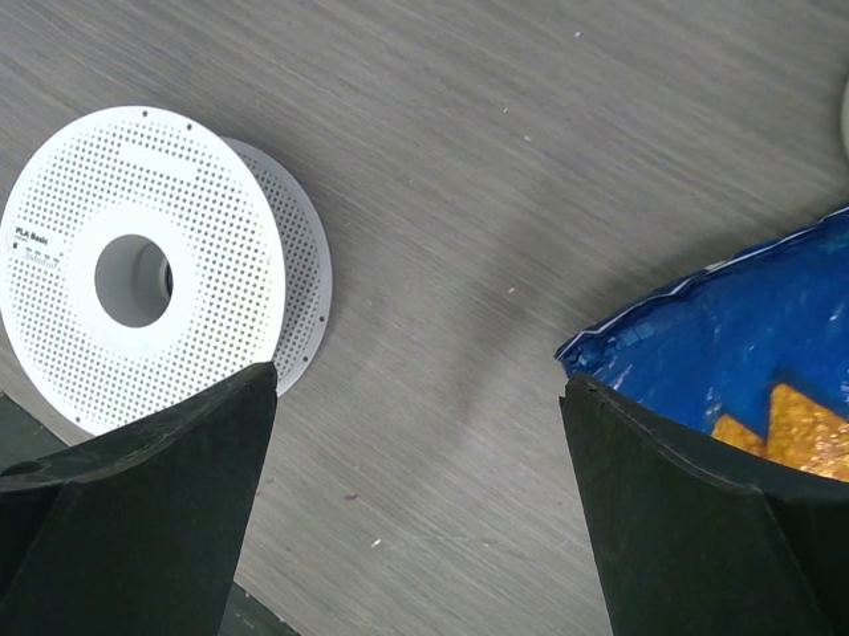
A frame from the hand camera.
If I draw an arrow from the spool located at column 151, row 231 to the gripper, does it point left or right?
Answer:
Right.
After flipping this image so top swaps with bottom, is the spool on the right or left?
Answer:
Left.
